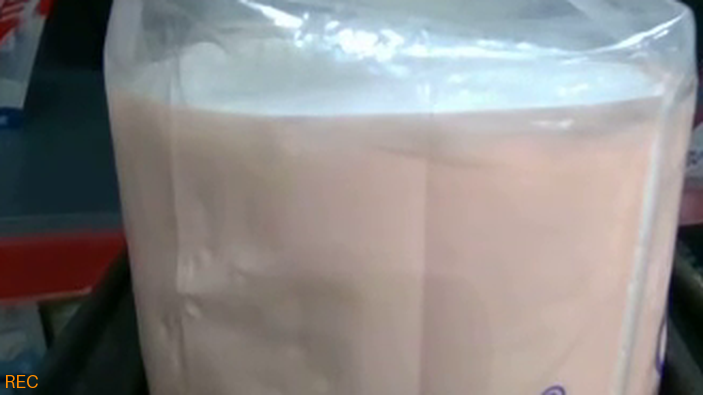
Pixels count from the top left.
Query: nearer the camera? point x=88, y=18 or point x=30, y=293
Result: point x=30, y=293
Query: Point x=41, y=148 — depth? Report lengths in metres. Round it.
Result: 0.40 m
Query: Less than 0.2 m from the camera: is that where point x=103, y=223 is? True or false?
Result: false
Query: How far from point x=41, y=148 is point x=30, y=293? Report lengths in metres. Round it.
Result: 0.08 m
